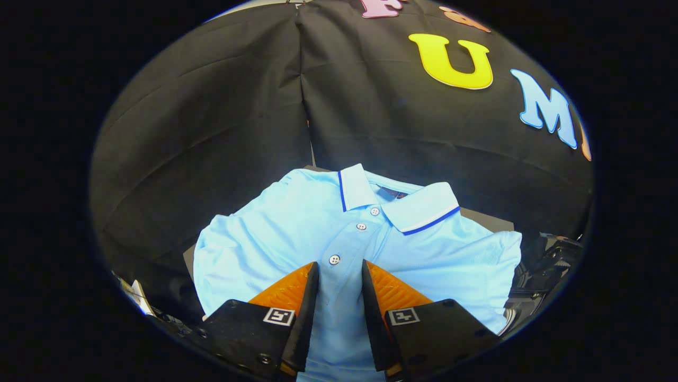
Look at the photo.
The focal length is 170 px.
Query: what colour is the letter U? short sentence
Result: The letter U is yellow.
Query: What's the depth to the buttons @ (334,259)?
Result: 5.6 in
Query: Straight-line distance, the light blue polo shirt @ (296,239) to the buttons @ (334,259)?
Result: 2.1 in
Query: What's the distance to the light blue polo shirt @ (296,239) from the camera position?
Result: 6.9 in
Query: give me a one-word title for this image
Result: Polo
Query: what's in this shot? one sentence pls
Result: A fisheye view of a two-jawed gripper in front of a light blue polo shirt, with black fabric and colourful letters behind it.
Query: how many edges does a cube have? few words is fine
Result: It has 12 edges.
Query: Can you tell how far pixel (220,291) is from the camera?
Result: 4.3 in
